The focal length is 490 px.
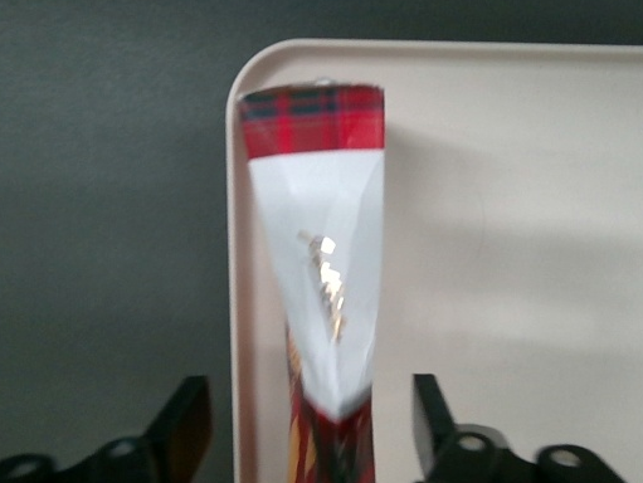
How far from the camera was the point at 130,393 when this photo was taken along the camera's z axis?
0.262 m

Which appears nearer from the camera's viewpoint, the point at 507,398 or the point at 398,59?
the point at 398,59

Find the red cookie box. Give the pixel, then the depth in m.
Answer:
(320, 240), 0.131 m

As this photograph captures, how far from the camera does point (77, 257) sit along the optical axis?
0.250m

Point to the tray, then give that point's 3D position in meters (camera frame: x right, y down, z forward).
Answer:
[565,240], at (0.121, 0.000, 0.236)

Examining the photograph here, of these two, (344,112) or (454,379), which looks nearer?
(344,112)

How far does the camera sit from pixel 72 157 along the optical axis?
0.794ft

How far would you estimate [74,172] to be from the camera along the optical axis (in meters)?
0.243

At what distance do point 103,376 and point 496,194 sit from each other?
22.2cm

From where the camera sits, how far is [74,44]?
9.18 inches

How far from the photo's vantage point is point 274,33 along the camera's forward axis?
228 millimetres

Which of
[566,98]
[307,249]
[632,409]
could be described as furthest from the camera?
[632,409]

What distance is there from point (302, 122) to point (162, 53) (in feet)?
0.438

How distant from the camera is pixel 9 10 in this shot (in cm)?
23.2

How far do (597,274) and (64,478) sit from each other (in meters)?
0.235

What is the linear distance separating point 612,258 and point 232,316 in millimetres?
190

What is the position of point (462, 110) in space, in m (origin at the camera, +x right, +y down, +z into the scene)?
(0.067, -0.063, 0.228)

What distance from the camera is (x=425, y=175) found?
23.4 centimetres

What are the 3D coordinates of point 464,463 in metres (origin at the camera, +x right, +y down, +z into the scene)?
(0.031, 0.047, 0.103)
